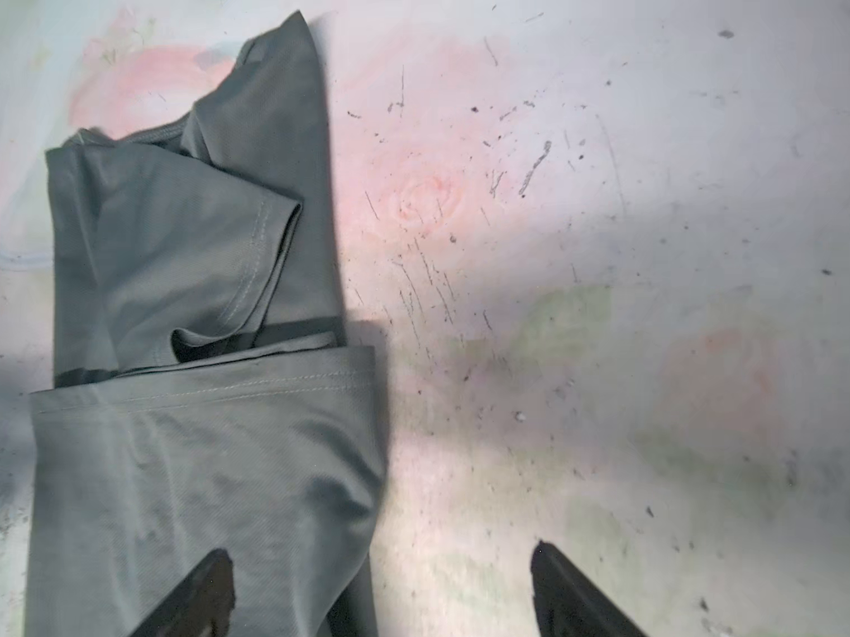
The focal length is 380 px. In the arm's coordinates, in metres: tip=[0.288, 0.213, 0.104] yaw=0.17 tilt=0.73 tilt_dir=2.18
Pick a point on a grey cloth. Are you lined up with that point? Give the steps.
Grey cloth: pixel (205, 420)
Where the gripper would land if lowered vertically: (438, 496)
Offset right in the picture ≈ -0.121 m
Offset up in the picture ≈ 0.033 m
Picture right, in the arm's axes = (cos(yaw), sin(yaw)) = (cos(0.17), sin(0.17)) = (0.986, 0.169)
Picture up, in the arm's axes = (-sin(yaw), cos(yaw)) = (-0.169, 0.986)
Move = offset right × picture right + offset up × picture up = -0.121 × (0.986, 0.169) + 0.033 × (-0.169, 0.986) = (-0.125, 0.012) m
New position = tip + move = (0.288, 0.213) + (-0.125, 0.012) = (0.163, 0.225) m
Length of the move = √((-0.125)² + 0.012²) = 0.126 m
Lined up (within 0.02 m)? 0.126 ≥ 0.02, so no
